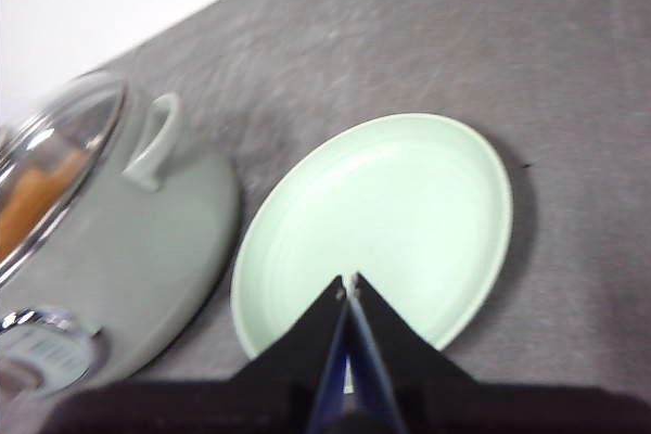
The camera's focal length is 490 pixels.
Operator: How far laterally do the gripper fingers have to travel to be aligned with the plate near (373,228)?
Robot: Right by 0.7 in.
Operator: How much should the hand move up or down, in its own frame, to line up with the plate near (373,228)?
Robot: Down by 2.9 in.
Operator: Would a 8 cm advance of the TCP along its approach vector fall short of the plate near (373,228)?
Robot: Yes.
